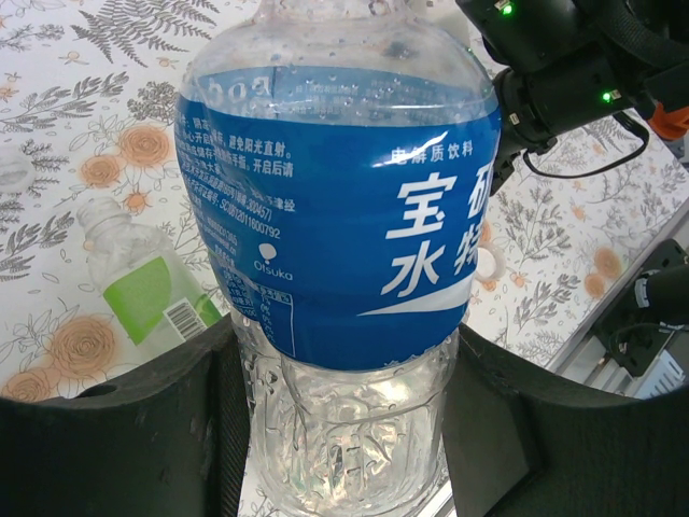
[request] Which one is less deep in the scene, the blue-label bottle located at (x=345, y=215) or the green-labelled bottle located at (x=145, y=296)?
[reply] The blue-label bottle.
[request] Which one is less deep in the scene, pixel (x=600, y=497) or pixel (x=387, y=397)?
[reply] Pixel (x=600, y=497).
[request] Which one is less deep in the scene, pixel (x=125, y=439) or pixel (x=167, y=110)?
[reply] Pixel (x=125, y=439).
[request] Which one is less deep in the scene, pixel (x=517, y=240) or pixel (x=461, y=304)?
[reply] Pixel (x=461, y=304).
[request] what depth is pixel (x=314, y=350) at
[reply] Approx. 8.1cm.
